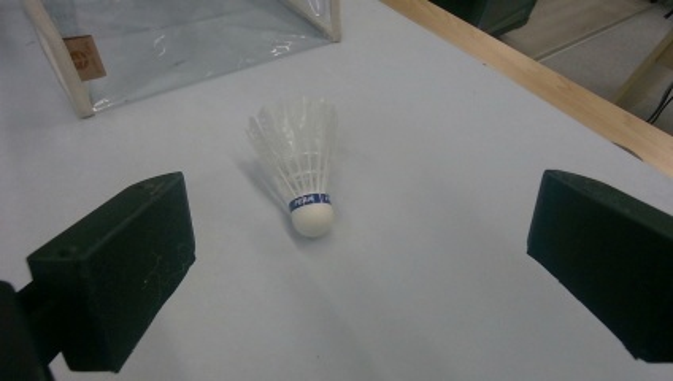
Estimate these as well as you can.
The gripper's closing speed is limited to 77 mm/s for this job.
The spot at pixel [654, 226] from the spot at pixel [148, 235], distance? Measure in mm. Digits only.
96

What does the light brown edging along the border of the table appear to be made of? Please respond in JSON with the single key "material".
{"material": "wood"}

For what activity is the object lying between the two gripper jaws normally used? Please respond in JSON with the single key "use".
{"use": "playing badminton"}

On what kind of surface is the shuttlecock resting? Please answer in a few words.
On a pale tabletop

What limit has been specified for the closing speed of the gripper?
The closing speed of the gripper is limited to 77 mm/s.

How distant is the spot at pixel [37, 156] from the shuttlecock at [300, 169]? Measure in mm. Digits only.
191

